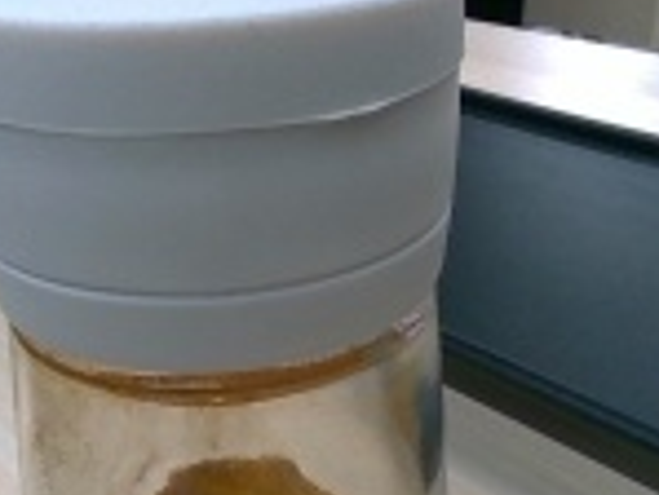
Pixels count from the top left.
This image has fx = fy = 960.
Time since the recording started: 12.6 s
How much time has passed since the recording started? 12.6 seconds
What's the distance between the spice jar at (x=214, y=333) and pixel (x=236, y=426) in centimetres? 1.3 centimetres
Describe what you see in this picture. A close-up of a clear container with a pale grey lid and brown residue inside, with a dark flat panel behind it on the right.
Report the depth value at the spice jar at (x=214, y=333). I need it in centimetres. 9.5 centimetres
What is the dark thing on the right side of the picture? A dark flat panel, perhaps a screen
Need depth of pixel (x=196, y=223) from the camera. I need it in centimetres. 9.0 centimetres
